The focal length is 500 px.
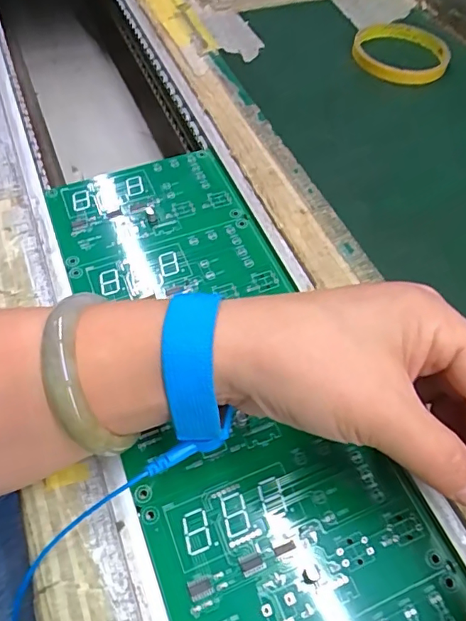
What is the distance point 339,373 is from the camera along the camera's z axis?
0.550 ft

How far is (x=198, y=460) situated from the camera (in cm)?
24.4

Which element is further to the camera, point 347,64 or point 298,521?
point 347,64

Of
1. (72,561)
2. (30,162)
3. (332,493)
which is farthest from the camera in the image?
(30,162)

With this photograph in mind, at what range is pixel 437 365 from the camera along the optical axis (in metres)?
0.187

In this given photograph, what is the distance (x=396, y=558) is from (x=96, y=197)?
0.911ft

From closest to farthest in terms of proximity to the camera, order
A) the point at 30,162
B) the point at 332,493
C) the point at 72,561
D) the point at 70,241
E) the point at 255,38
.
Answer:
the point at 72,561 < the point at 332,493 < the point at 70,241 < the point at 30,162 < the point at 255,38

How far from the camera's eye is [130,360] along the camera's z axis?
0.189m

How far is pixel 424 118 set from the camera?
0.402 meters

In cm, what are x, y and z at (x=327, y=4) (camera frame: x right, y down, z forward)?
(9.6, -30.9, 50.4)

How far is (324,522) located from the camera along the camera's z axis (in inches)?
8.99

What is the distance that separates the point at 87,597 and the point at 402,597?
5.17 inches

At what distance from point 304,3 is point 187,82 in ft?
0.622

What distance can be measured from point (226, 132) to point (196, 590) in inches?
11.54

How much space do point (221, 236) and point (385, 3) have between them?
36.1cm

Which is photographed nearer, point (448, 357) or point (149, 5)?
point (448, 357)

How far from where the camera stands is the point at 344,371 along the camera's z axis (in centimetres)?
16.8

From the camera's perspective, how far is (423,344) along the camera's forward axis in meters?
0.180

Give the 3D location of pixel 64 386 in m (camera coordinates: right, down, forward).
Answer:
(-0.062, 0.028, 0.185)

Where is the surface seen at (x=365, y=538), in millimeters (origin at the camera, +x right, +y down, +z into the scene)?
(60, 103, 225)

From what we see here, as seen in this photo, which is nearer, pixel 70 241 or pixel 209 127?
pixel 70 241

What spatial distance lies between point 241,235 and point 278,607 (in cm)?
21.1

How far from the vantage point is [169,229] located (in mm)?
329
